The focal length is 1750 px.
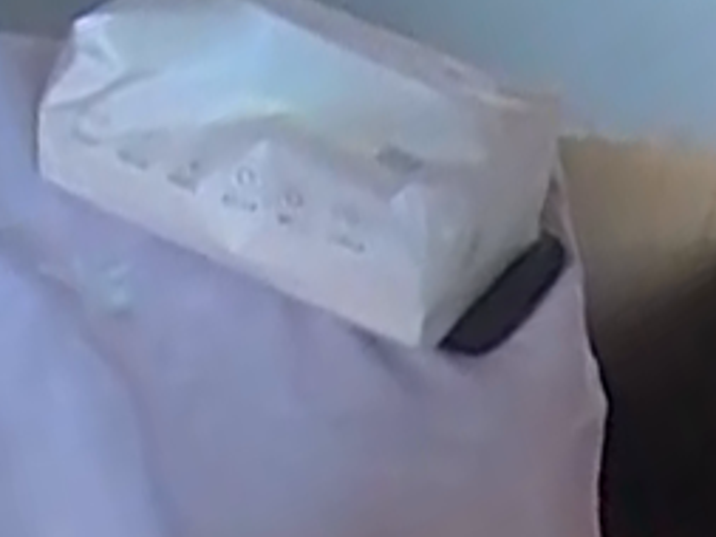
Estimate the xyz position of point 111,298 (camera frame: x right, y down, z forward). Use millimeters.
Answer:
(-84, 10, 591)

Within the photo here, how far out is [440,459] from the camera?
54.4 cm

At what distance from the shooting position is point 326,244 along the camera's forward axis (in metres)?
0.569

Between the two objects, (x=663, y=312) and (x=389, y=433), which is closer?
(x=389, y=433)

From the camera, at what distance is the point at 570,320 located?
1.990 ft

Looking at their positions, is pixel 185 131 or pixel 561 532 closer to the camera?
pixel 561 532

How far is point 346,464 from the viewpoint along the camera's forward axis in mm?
534

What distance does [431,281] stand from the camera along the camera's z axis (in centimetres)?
55.5

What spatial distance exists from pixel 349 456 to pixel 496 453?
4.7 centimetres

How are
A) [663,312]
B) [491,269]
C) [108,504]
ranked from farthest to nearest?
[663,312]
[491,269]
[108,504]

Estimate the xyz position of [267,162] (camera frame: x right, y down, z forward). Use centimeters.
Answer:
(-3.0, -3.5, 57.5)

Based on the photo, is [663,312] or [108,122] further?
[663,312]

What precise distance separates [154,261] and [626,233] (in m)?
0.575

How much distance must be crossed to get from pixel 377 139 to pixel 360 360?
0.072 metres

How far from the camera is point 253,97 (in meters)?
0.580

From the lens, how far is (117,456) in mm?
513

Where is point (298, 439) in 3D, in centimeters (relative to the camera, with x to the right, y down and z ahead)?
(-1.8, 5.3, 54.2)

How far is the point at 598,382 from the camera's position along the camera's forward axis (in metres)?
0.581

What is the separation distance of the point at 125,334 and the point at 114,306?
23mm

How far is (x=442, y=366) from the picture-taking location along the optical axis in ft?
1.887

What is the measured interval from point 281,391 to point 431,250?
6.5 centimetres

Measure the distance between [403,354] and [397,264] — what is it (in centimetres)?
3.4

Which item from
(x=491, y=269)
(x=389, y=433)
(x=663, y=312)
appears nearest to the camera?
(x=389, y=433)
